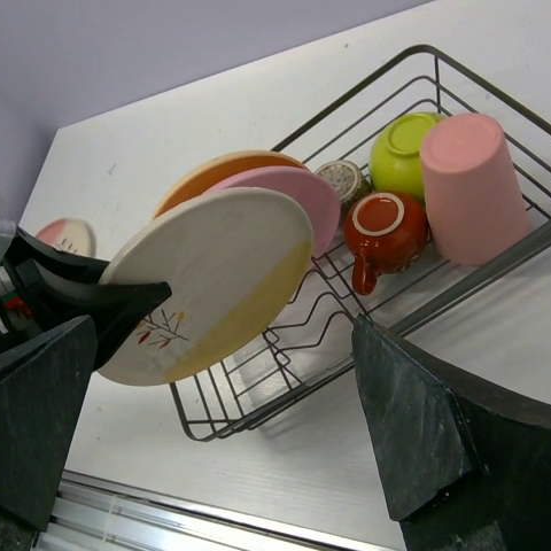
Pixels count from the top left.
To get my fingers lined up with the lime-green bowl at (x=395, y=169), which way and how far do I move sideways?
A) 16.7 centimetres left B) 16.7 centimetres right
B) 16.7 centimetres right
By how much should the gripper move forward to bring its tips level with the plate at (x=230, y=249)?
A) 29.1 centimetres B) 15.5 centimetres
B) 15.5 centimetres
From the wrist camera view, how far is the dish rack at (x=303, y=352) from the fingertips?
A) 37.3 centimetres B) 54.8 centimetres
A) 37.3 centimetres
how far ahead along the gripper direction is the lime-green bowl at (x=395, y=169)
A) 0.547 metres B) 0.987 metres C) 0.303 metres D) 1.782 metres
C) 0.303 metres
